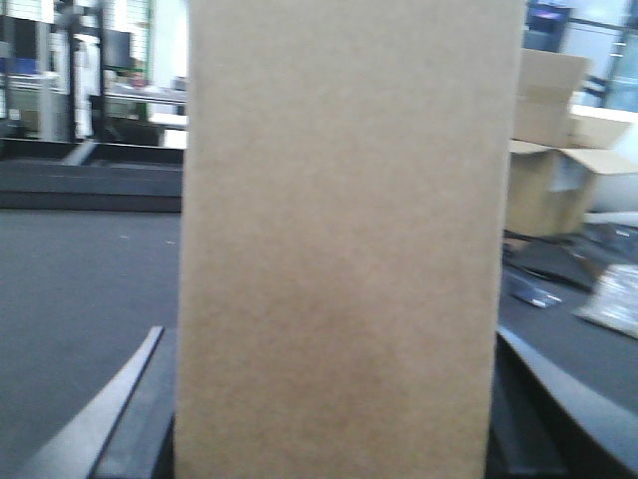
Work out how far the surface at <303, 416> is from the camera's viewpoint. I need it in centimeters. Around 8.4 centimeters.
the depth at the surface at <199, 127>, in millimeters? Around 80 millimeters.
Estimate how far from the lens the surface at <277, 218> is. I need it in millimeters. Around 81 millimeters.
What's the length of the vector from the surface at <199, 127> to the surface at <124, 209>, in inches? Around 41.4 inches.
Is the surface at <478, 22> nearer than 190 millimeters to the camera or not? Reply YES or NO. YES.
